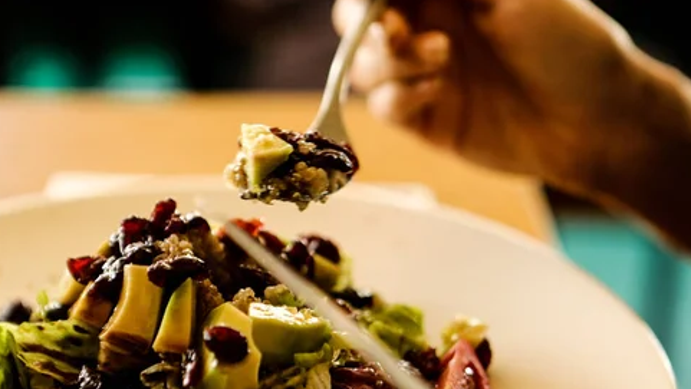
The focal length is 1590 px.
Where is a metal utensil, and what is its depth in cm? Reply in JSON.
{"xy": [401, 378], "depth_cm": 43.9}
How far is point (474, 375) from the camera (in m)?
0.64
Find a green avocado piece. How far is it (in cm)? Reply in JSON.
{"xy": [227, 375], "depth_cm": 57.0}
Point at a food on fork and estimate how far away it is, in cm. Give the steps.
Location: (289, 165)
Endpoints: (232, 162), (358, 168)
Apparent size = √((358 − 232)² + (168 − 162)²) = 126 px
Real size ≈ 4.9 cm
Distance from the camera = focal length × real size ÷ apparent size = 1590 × 4.9 ÷ 126 = 61.8 cm
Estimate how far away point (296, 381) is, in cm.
58.6
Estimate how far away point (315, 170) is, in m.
0.61
